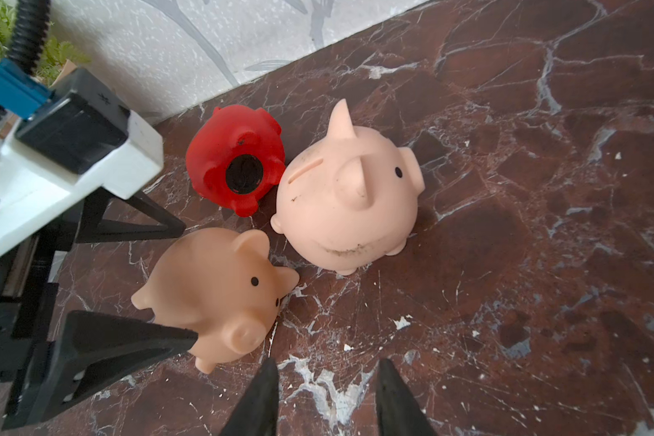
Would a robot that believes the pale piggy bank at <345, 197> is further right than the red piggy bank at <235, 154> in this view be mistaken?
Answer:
no
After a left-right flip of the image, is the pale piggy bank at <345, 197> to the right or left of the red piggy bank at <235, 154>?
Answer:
left
